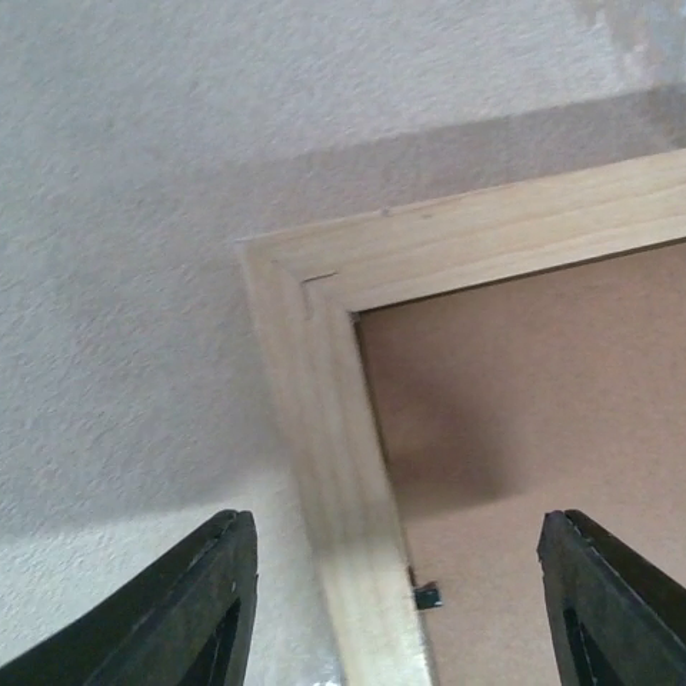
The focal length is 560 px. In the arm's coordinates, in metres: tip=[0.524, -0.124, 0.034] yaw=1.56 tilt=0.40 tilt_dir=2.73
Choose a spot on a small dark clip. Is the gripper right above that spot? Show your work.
Small dark clip: pixel (426, 592)
Spot straight below the gripper: (397, 536)
Error right in the picture ≈ 0.007 m
Error up in the picture ≈ -0.018 m
Picture right, in the arm's axes = (cos(yaw), sin(yaw)) = (cos(1.56), sin(1.56)) = (0.011, 1.000)
Picture up, in the arm's axes = (-sin(yaw), cos(yaw)) = (-1.000, 0.011)
Move = error right × picture right + error up × picture up = 0.007 × (0.011, 1.000) + (-0.018) × (-1.000, 0.011) = (0.018, 0.007) m
New position = tip + move = (0.524, -0.124) + (0.018, 0.007) = (0.542, -0.117) m
Distance to move = √(0.018² + 0.007²) = 0.019 m
Lined up (within 0.02 m)? 0.019 < 0.02, so yes
